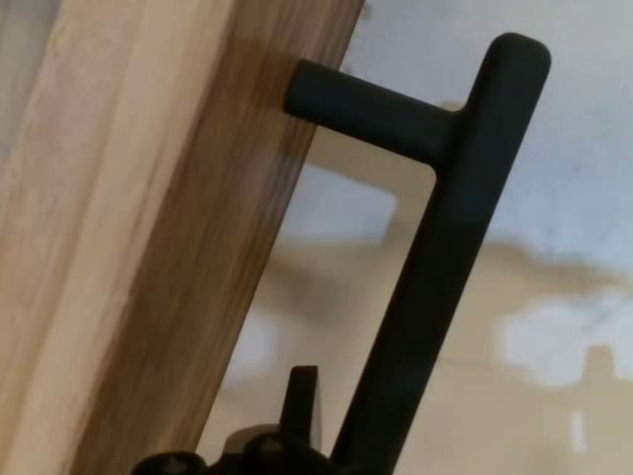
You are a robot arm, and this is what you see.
Depth to the spot at (158, 114), please. Answer in cm.
11.7
What depth does the camera see the spot at (617, 38) at (cm)?
23.4
Can you tell how far the spot at (252, 380) is from the camera (cm)?
24.7
Which object lies further away from the lens, the spot at (352, 91) or the spot at (159, 158)?
spot at (352, 91)
How far into the scene is the spot at (628, 466), counting from the camera (cm)?
22.9
Between the spot at (159, 158) and the spot at (352, 91), how far is it (cm)?
7.1
Depth reading at the spot at (621, 290) (cm)?
23.1
